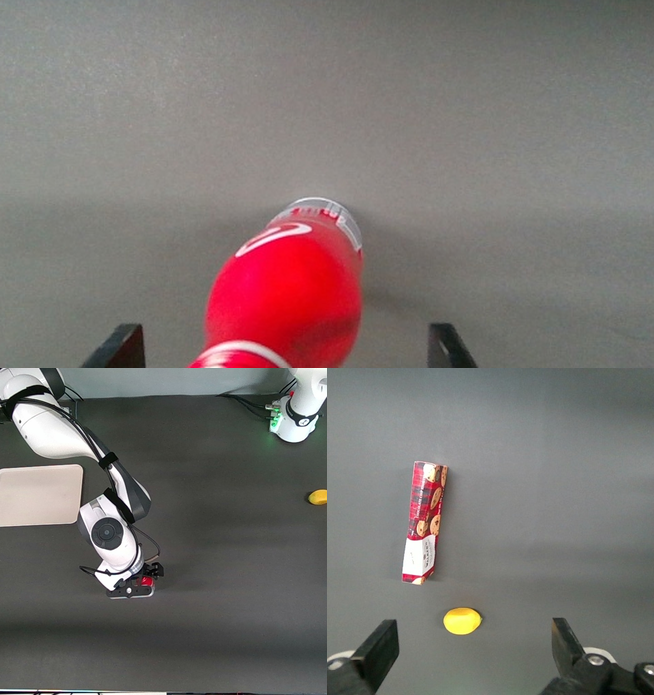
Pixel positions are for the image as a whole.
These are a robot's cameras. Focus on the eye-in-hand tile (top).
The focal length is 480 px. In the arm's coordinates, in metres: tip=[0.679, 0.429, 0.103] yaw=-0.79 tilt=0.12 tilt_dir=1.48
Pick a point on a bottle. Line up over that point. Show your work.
Bottle: at (282, 347)
Where the gripper would land: (281, 332)
Error right in the image ~ 0.007 m
Error up in the image ~ 0.013 m (as if seen from straight overhead; perspective puts the point's pixel below the landing spot)
Image right, in the arm's axes = (cos(yaw), sin(yaw)) = (cos(-0.79), sin(-0.79)) = (0.704, -0.710)
Image up, in the arm's axes = (-sin(yaw), cos(yaw)) = (0.710, 0.704)
Move = error right * image right + error up * image up = 0.007 * (0.704, -0.710) + 0.013 * (0.710, 0.704) = (0.014, 0.004) m
Goal = tip + move = (0.679, 0.429) + (0.014, 0.004) = (0.693, 0.433) m
Distance to move = sqrt(0.014**2 + 0.004**2) = 0.015 m
Lined up before moving (within 0.02 m)? 0.015 < 0.02, so yes
